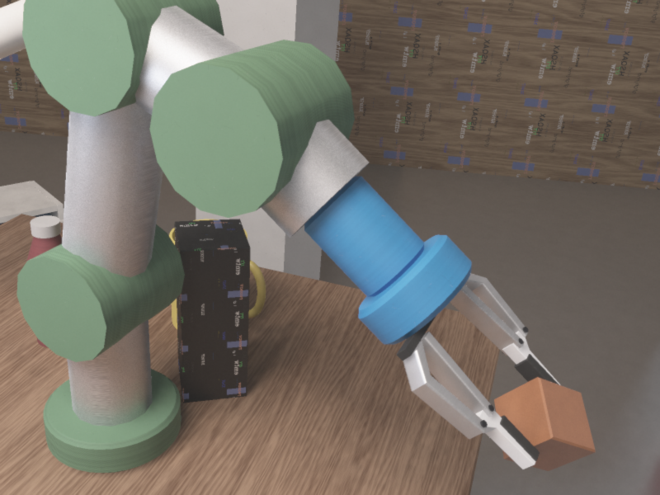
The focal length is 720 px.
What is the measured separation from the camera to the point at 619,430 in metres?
2.08

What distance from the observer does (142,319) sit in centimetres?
61.8

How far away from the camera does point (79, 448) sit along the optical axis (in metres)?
0.63

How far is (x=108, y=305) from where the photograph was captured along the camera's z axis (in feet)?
1.87

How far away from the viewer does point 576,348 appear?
2450 millimetres

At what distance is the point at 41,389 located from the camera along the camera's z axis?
0.74 metres

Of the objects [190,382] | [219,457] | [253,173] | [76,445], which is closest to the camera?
[253,173]

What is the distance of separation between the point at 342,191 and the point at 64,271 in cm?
25.0

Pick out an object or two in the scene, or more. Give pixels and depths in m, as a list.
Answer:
- box (213, 309): 0.701 m
- block (549, 421): 0.458 m

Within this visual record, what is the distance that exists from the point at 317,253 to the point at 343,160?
1.93 m

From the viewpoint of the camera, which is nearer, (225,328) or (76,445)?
(76,445)

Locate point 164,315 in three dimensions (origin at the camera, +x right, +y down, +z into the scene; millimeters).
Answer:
(-206, 85, 890)

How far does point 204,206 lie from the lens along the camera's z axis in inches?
17.99

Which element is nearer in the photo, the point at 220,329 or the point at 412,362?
the point at 412,362

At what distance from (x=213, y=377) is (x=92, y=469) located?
148 millimetres

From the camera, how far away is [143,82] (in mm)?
472

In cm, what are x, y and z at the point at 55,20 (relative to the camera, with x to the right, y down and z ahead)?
(-18.2, -15.1, 47.4)

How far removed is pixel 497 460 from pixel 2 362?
1471 millimetres
